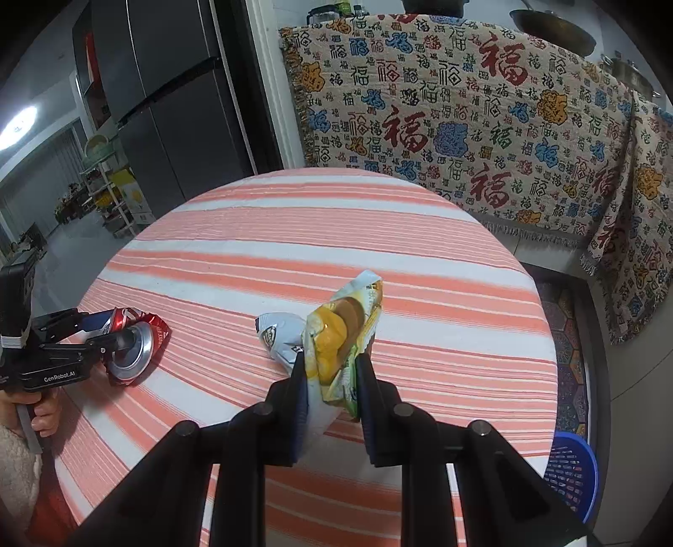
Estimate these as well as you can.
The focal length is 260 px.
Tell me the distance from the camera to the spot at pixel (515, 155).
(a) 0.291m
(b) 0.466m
b
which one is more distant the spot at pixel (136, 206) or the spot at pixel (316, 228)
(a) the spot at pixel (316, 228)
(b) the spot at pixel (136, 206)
b
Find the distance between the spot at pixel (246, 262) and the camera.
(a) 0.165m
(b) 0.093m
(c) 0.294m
c
